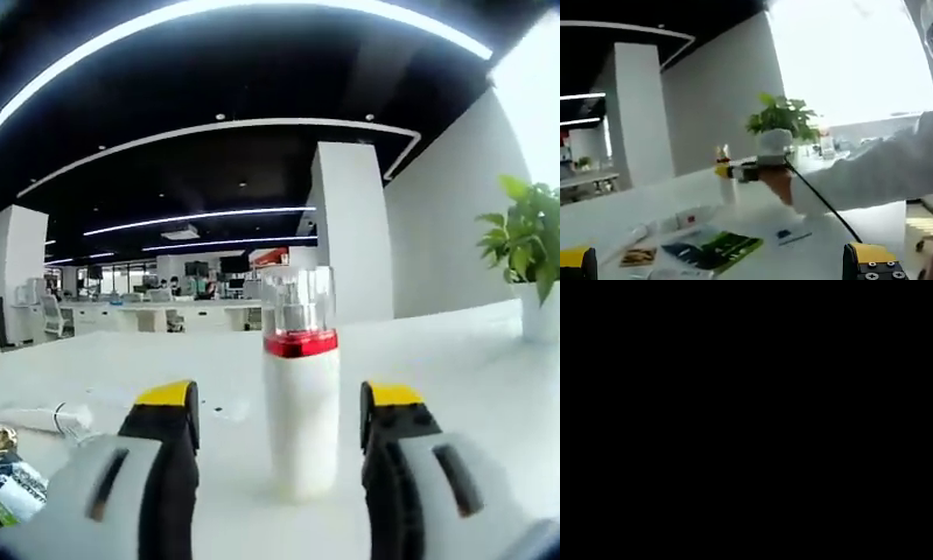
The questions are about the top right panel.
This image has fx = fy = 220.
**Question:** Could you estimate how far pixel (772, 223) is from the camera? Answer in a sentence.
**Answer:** It's 0.42 m away.

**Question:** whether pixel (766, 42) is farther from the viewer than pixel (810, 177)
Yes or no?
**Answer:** Yes

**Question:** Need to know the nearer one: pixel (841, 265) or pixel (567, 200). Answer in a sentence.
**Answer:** The nearer one is pixel (841, 265).

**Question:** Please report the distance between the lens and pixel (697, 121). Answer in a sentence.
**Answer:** That's 3.04 m.

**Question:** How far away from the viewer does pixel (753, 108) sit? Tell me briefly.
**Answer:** About 2.53 m from the camera.

